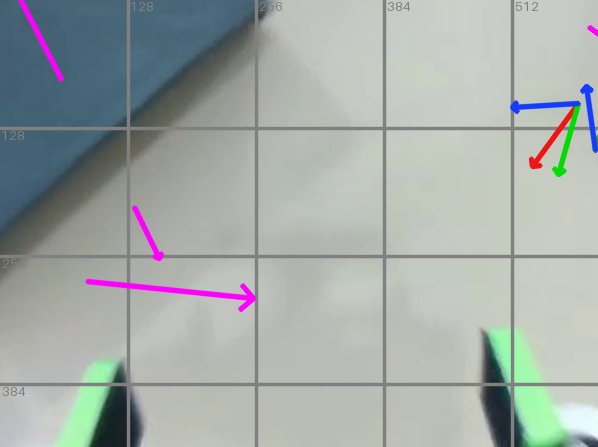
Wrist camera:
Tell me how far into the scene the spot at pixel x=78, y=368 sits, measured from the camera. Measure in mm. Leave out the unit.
314
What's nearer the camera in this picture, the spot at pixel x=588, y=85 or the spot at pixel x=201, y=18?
spot at pixel x=201, y=18
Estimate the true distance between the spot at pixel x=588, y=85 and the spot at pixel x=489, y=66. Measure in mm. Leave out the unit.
60
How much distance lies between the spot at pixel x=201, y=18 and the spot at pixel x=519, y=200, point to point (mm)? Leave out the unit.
185
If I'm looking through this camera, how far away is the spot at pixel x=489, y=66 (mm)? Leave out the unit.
325
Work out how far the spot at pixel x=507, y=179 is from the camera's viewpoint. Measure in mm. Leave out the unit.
320
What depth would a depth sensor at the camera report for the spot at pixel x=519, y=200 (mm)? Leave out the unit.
319
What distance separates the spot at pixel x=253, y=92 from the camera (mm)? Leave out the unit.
325
